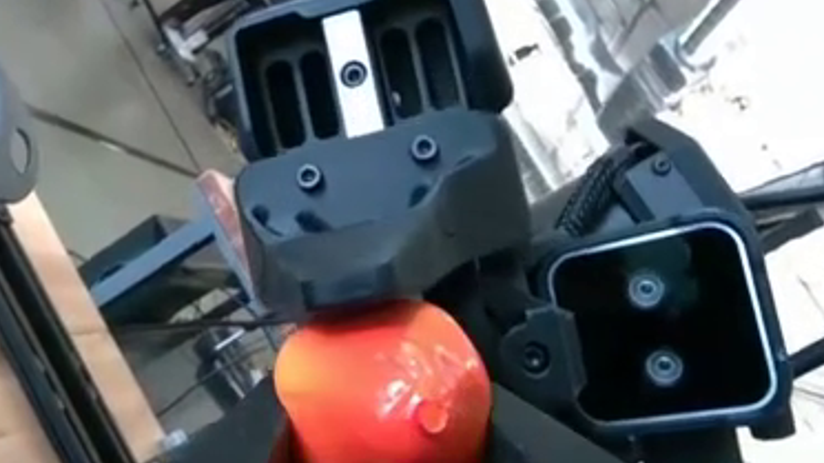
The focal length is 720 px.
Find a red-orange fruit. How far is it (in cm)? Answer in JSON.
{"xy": [384, 391], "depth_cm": 8.6}
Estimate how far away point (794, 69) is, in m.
3.033
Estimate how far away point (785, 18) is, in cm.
297.6
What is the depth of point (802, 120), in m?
3.107
